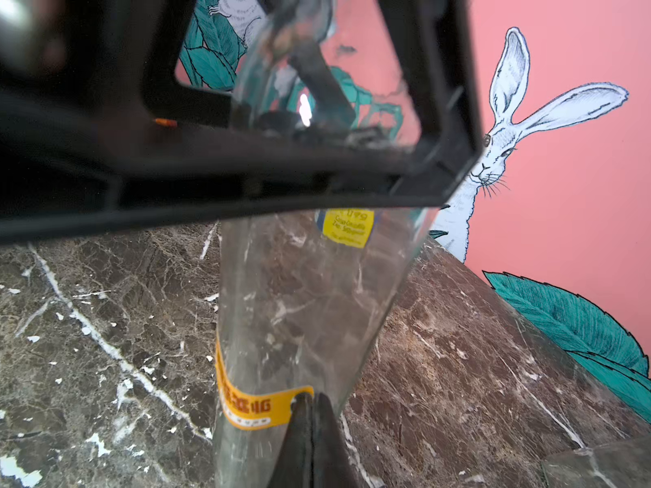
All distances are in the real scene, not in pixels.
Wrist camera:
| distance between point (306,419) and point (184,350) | 22.3 cm |
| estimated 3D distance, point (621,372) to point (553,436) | 20.8 cm |
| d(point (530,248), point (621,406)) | 23.0 cm |
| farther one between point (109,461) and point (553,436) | Point (553,436) |
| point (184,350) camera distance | 25.1 cm |
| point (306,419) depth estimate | 7.7 cm |
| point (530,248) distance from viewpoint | 46.8 cm |
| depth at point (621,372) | 43.7 cm |
